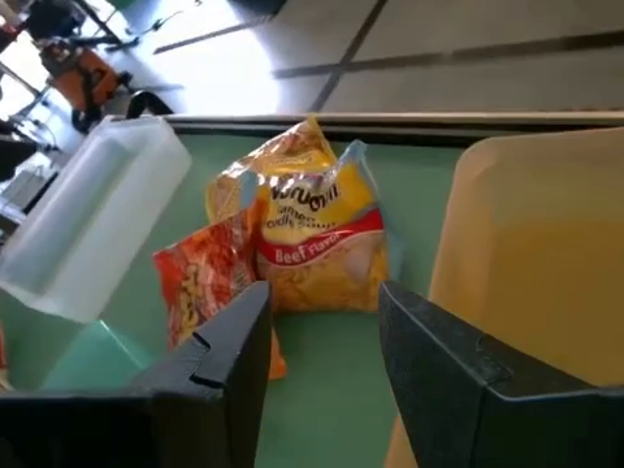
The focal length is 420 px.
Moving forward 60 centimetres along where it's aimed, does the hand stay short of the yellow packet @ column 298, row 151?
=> no
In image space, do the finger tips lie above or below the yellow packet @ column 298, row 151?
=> below
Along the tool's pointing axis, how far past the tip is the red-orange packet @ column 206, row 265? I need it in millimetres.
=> ~204 millimetres
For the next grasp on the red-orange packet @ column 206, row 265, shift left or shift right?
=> left
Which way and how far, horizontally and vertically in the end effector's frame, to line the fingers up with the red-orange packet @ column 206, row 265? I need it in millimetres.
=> left: 78 millimetres, then down: 83 millimetres
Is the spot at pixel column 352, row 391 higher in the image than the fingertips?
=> no
